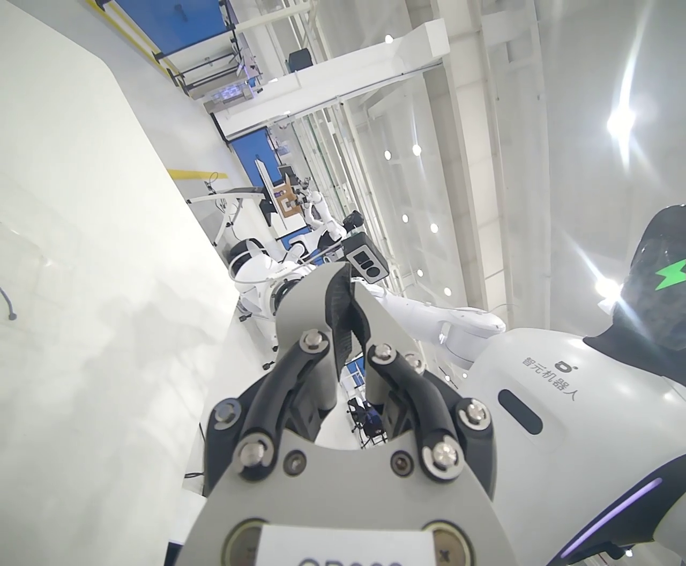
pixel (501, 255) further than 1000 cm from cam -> no
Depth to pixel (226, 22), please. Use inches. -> Depth: 117 in.
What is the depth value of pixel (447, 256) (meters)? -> Roughly 5.30 m from the viewpoint.
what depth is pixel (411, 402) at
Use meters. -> I'd estimate 0.07 m.
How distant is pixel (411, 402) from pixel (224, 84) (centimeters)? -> It comes to 563 cm.
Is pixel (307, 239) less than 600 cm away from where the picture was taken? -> yes
